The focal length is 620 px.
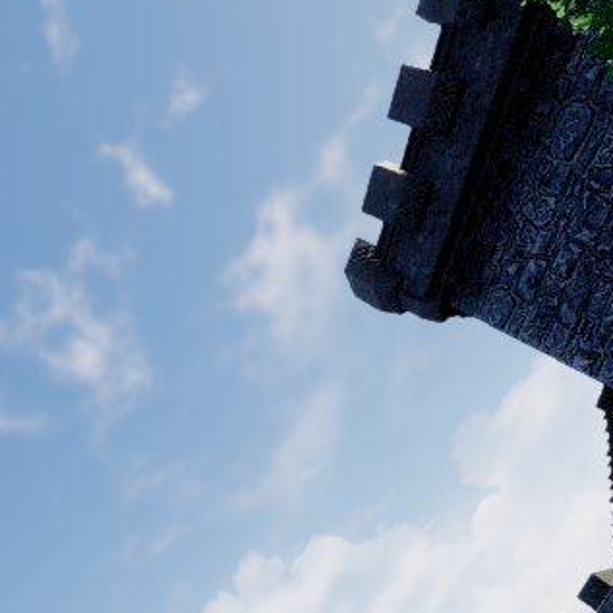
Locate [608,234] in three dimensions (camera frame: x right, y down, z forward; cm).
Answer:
(700, -157, 1457)

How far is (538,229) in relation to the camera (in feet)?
51.5

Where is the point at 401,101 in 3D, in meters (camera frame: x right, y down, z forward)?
(2.51, -5.28, 17.05)

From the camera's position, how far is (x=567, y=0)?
292 inches

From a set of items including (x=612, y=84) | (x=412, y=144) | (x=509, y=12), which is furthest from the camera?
(x=412, y=144)

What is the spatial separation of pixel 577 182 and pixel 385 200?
4.96 meters

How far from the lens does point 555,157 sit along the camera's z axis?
15.3 meters

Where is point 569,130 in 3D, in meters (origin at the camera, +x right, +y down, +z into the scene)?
(6.18, -4.03, 15.05)

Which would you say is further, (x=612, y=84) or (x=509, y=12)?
(x=509, y=12)

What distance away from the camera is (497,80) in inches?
615

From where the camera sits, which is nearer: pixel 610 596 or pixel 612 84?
pixel 612 84

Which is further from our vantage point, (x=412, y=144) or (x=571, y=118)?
(x=412, y=144)

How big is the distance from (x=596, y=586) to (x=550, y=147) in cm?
1705

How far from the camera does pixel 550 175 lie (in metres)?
15.4

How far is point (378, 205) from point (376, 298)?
2.73 metres

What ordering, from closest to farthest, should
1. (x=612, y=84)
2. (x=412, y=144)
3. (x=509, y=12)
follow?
(x=612, y=84) → (x=509, y=12) → (x=412, y=144)

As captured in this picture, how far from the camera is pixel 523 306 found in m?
16.1

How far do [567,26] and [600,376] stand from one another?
8.15 m

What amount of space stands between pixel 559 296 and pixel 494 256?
6.78ft

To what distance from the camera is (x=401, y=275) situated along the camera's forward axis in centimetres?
1808

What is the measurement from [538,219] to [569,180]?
44.1 inches

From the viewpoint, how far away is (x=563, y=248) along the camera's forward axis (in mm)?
15307

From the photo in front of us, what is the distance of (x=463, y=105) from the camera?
16385mm
